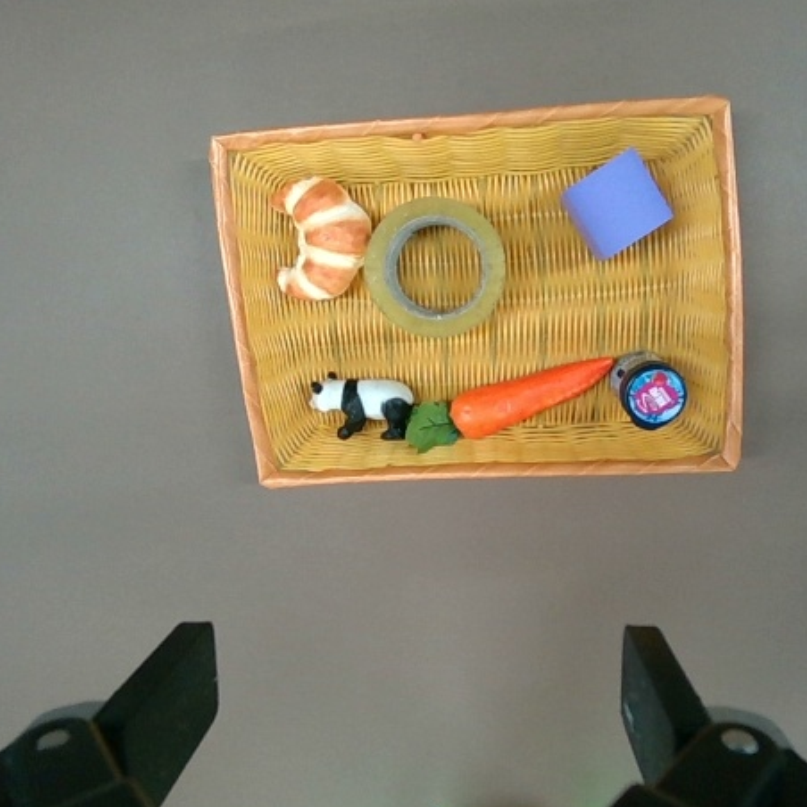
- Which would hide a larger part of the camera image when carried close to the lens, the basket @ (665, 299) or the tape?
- The basket.
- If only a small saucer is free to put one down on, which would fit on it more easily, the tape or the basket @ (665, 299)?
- The tape.
